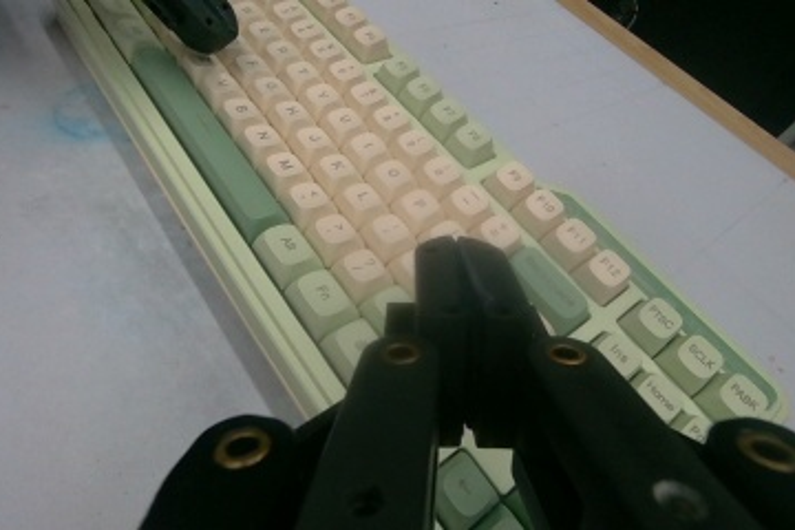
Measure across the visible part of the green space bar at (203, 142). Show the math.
Physical span ≈ 1.7 cm
Endpoints: (189, 152), (224, 129)
Span in the image = sqrt((224 - 189)^2 + (152 - 129)^2) = 42 px
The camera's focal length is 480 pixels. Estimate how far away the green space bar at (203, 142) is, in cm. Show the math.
Distance from the camera = focal length * physical span / span in the image = 480 * 1.7 / 42 = 19.4 cm
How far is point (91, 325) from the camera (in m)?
0.166
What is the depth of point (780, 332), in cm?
25.5
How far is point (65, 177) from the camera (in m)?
0.200
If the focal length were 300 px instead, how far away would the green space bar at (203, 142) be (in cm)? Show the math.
Distance from the camera = focal length * physical span / span in the image = 300 * 1.7 / 42 = 12.1 cm
